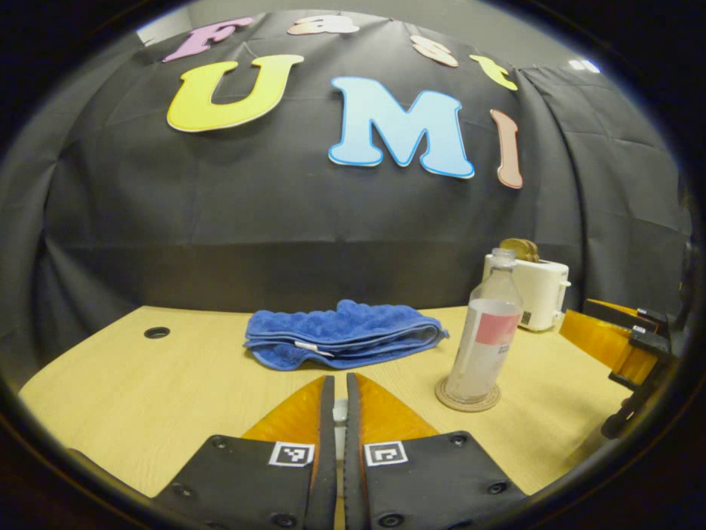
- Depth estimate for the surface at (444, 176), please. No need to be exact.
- 55 centimetres
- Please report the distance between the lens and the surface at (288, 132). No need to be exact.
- 47 centimetres
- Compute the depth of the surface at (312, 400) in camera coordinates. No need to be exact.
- 10 centimetres
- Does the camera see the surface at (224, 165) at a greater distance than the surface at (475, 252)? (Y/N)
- N
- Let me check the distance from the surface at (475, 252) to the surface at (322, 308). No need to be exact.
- 43 centimetres
